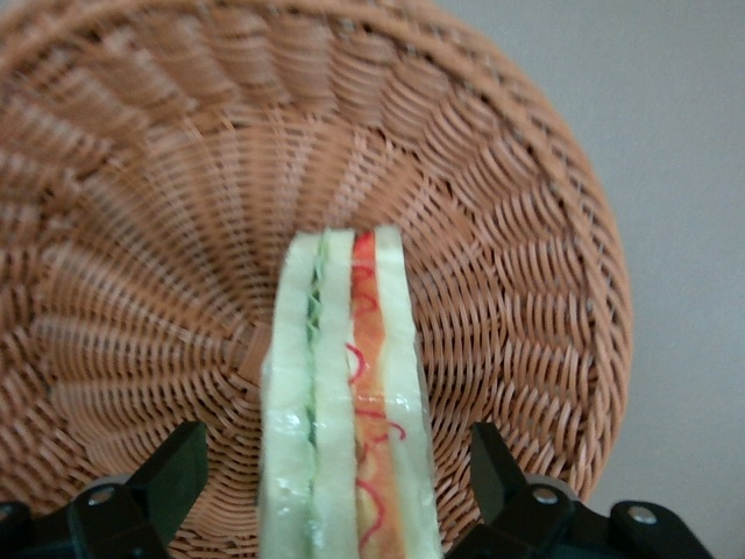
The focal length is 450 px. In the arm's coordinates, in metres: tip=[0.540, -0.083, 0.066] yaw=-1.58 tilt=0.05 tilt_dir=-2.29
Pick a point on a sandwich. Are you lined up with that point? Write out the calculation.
Sandwich: at (347, 408)
Where the gripper would land: (342, 430)
Gap right in the image ≈ 0.003 m
Gap up in the image ≈ 0.018 m
Image right, in the arm's axes = (cos(yaw), sin(yaw)) = (cos(-1.58), sin(-1.58)) = (-0.009, -1.000)
Image up, in the arm's axes = (-sin(yaw), cos(yaw)) = (1.000, -0.009)
Move = gap right * image right + gap up * image up = 0.003 * (-0.009, -1.000) + 0.018 * (1.000, -0.009) = (0.018, -0.003) m
Target = tip + move = (0.540, -0.083) + (0.018, -0.003) = (0.558, -0.086) m
Distance to move = sqrt(0.018^2 + (-0.003)^2) = 0.018 m
Lined up (within 0.02 m)? 0.018 < 0.02, so yes
